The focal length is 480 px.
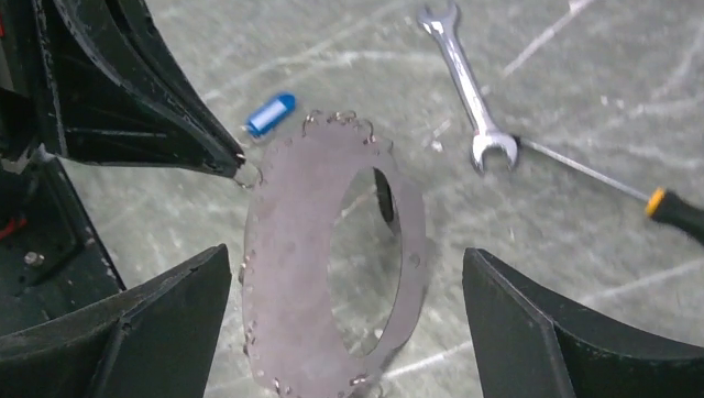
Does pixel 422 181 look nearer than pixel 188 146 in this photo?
No

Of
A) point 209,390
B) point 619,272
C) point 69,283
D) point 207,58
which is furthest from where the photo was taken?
point 207,58

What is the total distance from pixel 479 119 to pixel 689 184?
5.56 inches

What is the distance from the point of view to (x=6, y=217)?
0.42 metres

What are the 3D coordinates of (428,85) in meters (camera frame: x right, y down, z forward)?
(0.061, -0.091, 0.379)

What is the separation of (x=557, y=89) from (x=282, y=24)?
0.26m

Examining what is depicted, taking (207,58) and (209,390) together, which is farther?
(207,58)

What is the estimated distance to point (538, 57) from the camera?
1.186 ft

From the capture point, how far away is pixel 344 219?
0.35m

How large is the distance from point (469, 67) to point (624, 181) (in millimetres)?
142

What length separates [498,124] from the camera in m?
0.35

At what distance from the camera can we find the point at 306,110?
404mm

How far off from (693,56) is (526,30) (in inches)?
4.64

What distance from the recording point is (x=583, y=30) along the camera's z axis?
360mm

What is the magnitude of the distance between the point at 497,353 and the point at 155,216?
35.7 centimetres

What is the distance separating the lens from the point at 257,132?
403mm

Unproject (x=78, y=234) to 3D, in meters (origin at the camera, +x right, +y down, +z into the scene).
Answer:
(-0.236, 0.031, 0.416)

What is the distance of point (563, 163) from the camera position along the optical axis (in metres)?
0.32

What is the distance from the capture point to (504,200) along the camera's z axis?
325 mm

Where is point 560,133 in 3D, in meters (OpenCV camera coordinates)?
(0.148, -0.046, 0.333)

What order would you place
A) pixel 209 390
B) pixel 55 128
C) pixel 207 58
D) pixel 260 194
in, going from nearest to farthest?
pixel 55 128, pixel 260 194, pixel 209 390, pixel 207 58

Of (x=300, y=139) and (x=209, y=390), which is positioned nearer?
(x=300, y=139)

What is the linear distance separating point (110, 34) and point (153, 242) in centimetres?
23.9
